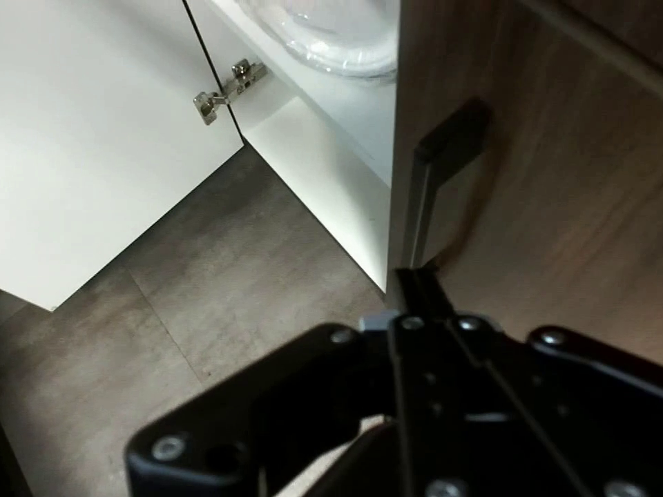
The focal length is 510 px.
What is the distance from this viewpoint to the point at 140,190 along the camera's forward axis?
715 millimetres

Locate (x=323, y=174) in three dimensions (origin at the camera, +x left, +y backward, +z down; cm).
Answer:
(1.2, -73.9, -10.8)

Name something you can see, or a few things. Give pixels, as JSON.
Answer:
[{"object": "dark bar handle", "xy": [435, 172]}]

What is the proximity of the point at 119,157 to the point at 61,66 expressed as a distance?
151 mm

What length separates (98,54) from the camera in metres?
0.53

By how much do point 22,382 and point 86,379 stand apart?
0.11 m

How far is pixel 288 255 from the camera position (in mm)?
851

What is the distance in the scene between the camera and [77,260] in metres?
0.72

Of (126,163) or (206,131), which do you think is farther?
(206,131)

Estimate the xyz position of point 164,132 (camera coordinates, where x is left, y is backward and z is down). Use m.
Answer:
(0.224, -0.676, -0.157)

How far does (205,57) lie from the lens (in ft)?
2.11

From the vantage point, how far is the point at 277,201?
89.1cm

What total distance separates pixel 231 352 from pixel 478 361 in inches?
28.69

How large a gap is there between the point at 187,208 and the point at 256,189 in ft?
0.42

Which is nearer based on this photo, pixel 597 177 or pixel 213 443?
pixel 213 443

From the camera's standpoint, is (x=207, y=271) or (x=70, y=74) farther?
(x=207, y=271)

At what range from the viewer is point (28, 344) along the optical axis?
0.83 metres

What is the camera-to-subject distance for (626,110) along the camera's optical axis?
159 millimetres
